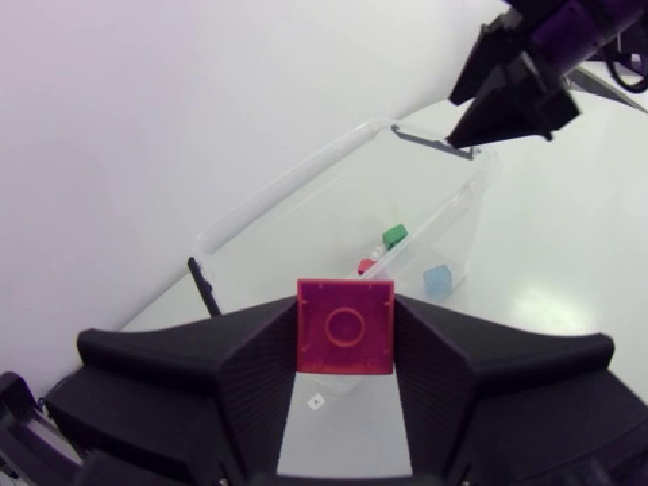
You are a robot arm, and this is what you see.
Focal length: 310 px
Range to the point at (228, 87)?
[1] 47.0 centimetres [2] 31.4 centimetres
1

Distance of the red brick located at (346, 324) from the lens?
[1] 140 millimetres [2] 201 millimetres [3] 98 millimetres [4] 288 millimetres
3

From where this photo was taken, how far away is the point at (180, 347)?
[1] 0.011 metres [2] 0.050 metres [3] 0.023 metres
2

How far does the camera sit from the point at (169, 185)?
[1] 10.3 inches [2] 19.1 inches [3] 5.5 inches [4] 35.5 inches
2

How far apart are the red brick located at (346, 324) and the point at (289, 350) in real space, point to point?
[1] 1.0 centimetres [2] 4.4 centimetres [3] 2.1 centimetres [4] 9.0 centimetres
3

